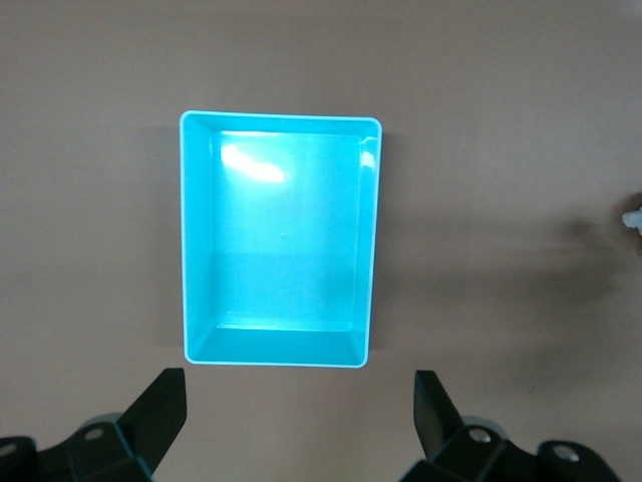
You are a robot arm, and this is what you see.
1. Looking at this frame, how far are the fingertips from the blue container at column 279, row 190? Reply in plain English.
Measured at the fingertips, my distance to the blue container at column 279, row 190 is 44.2 centimeters.
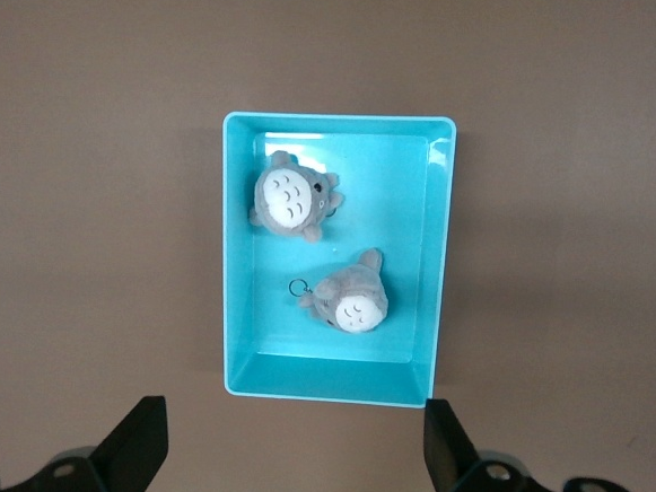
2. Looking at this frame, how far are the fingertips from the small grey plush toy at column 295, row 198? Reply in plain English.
Measured at the fingertips, my distance to the small grey plush toy at column 295, row 198 is 36.0 centimeters.
